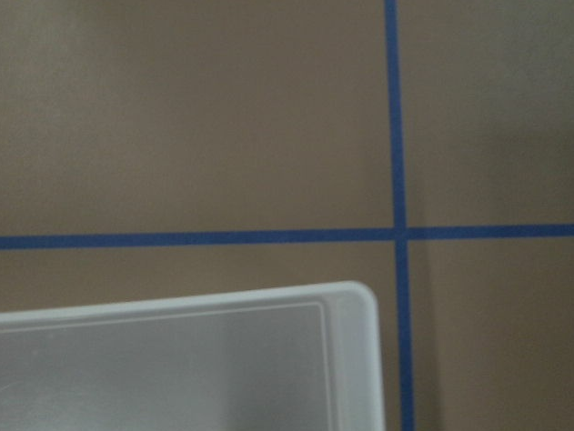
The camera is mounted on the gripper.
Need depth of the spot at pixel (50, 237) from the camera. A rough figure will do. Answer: About 0.32 metres.
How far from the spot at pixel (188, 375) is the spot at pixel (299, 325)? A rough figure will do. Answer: They're about 0.09 metres apart.
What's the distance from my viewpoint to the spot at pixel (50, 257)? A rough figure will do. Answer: 0.31 metres.
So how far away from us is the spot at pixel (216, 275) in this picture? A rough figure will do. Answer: 0.32 metres from the camera.
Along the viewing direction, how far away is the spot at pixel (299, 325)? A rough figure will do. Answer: About 0.31 metres from the camera.
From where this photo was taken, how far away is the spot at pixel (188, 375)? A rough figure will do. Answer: The depth is 0.31 metres.
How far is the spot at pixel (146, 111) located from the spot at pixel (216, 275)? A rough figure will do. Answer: Around 0.14 metres, point to point.
